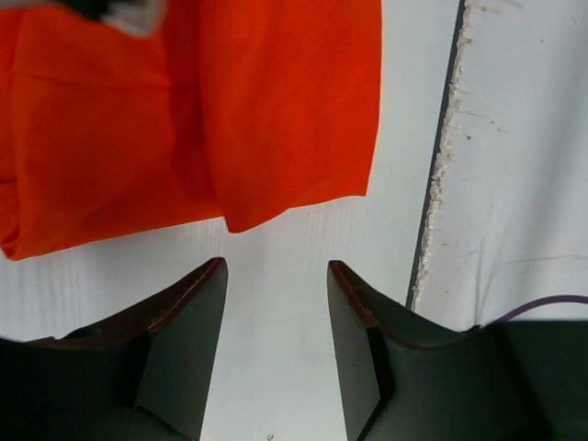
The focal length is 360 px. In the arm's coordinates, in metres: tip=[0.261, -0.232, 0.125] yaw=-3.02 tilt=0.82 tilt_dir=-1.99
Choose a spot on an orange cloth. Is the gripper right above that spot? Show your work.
Orange cloth: pixel (172, 106)
Spot straight below the gripper: (206, 222)
Gap right in the picture ≈ -0.022 m
Gap up in the picture ≈ 0.071 m
Picture right, in the arm's axes = (cos(yaw), sin(yaw)) = (cos(-3.02), sin(-3.02)) = (-0.993, -0.121)
Picture up, in the arm's axes = (-sin(yaw), cos(yaw)) = (0.121, -0.993)
Move = gap right × picture right + gap up × picture up = -0.022 × (-0.993, -0.121) + 0.071 × (0.121, -0.993) = (0.030, -0.068) m
New position = tip + move = (0.261, -0.232) + (0.030, -0.068) = (0.291, -0.300) m
Distance to move = √(0.030² + (-0.068)²) = 0.074 m
Lined up (within 0.02 m)? 0.074 ≥ 0.02, so no
